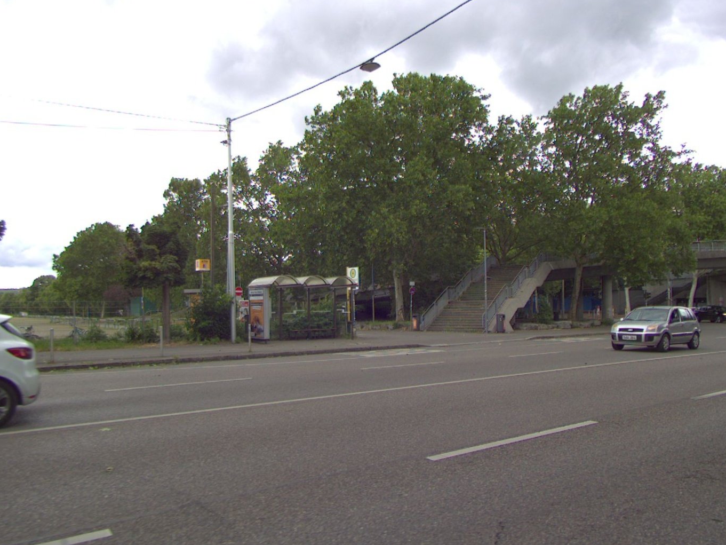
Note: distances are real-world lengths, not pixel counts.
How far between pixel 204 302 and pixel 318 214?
21.3 metres

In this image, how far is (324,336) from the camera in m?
22.8

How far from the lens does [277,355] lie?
1539cm

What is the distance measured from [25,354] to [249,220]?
46.4 meters

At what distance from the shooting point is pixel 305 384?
9343mm

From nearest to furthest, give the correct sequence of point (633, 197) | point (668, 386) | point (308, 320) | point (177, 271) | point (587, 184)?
point (668, 386), point (177, 271), point (308, 320), point (633, 197), point (587, 184)

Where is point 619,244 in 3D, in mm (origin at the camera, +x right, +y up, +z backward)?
(16580, 1736, -35902)

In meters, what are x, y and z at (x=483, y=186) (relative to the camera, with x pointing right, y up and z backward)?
(7.68, 5.33, -34.87)

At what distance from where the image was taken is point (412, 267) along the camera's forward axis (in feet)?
123

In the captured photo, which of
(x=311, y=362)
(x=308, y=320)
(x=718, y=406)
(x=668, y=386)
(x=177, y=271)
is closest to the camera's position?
(x=718, y=406)

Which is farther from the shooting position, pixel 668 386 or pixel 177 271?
pixel 177 271

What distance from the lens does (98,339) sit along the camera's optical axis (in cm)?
691

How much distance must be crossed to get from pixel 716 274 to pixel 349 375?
3457 inches

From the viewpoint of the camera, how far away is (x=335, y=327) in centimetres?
2596

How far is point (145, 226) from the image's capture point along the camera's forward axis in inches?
768

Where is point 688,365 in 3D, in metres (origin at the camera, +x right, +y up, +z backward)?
(7.39, -2.07, -12.60)

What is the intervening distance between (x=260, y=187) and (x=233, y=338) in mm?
34467

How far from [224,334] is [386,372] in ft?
41.7

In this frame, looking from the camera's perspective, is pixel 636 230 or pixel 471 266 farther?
pixel 471 266

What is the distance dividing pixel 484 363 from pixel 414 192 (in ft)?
69.4

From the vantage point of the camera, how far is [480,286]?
3890cm

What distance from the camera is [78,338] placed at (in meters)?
6.72

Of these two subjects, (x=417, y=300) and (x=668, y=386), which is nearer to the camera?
(x=668, y=386)
